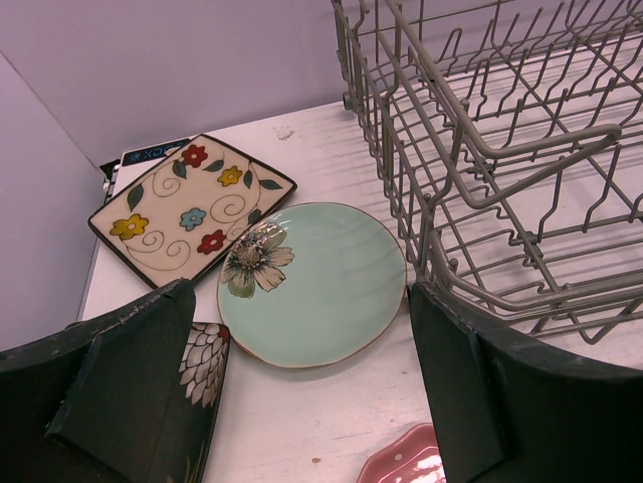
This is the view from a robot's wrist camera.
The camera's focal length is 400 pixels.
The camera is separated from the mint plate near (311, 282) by 424 millimetres.
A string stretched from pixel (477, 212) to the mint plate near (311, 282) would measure 197 millimetres.
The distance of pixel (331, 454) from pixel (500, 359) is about 292 millimetres.
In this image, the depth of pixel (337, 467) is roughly 319 millimetres.
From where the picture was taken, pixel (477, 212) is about 432 millimetres away.
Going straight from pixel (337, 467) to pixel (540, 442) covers 295 millimetres.
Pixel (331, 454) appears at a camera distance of 326 millimetres.
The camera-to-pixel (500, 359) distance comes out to 77 millimetres.
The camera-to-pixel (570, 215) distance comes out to 416 millimetres.
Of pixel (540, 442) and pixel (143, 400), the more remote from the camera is pixel (143, 400).
